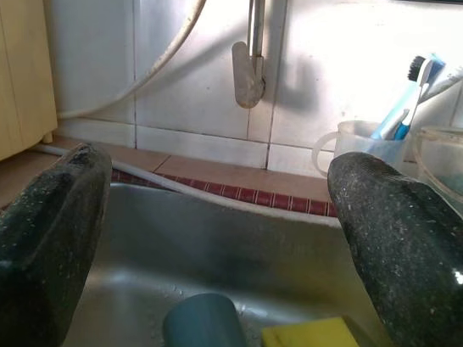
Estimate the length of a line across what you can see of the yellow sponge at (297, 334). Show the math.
Actual span ~ 9.4 cm
Opposite edges: (262, 334), (352, 334)
Span in pixels = 352 - 262 = 90 px
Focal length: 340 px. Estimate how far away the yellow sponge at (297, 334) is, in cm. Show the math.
Distance = focal length * actual span / span in pixels = 340 * 9.4 / 90 = 35.5 cm
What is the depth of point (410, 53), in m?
0.36
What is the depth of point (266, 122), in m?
0.43
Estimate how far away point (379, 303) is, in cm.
7.6
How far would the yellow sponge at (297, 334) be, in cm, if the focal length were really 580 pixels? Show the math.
Distance = focal length * actual span / span in pixels = 580 * 9.4 / 90 = 60.6 cm
